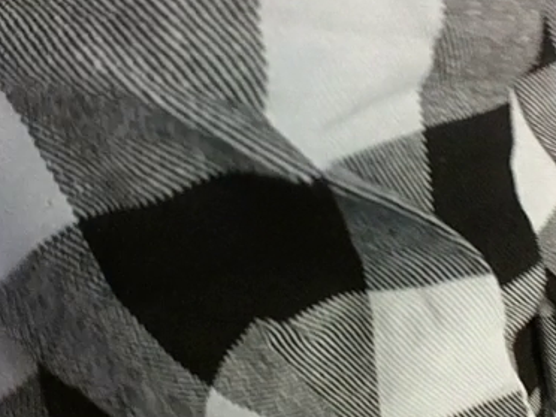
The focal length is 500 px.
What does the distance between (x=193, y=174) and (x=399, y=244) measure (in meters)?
0.04

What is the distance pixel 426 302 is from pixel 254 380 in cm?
3.5

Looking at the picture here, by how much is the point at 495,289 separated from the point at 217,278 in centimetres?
5.5

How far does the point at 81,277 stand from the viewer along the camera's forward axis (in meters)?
0.07

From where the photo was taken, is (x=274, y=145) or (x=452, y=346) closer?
(x=274, y=145)

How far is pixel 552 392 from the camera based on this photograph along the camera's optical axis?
0.464 ft

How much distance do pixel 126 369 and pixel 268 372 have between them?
0.03 metres

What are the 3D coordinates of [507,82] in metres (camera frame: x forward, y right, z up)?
(0.103, 0.051, 0.029)

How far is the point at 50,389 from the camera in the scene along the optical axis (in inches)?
2.64

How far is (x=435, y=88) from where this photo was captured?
0.09m

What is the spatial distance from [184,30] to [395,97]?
0.134 feet

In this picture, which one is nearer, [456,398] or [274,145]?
[274,145]

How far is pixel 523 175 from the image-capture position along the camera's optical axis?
111 mm

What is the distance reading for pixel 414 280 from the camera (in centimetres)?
8.9

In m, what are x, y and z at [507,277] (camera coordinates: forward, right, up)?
(0.098, 0.048, -0.015)

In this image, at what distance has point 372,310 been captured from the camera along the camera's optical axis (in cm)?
9.2

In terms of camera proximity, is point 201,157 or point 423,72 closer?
point 201,157

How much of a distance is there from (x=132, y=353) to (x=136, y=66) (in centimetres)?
4.1

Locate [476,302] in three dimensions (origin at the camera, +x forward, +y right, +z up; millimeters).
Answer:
(94, 39, -19)

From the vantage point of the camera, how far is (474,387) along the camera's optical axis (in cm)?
10.2

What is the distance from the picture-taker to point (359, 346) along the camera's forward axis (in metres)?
0.09
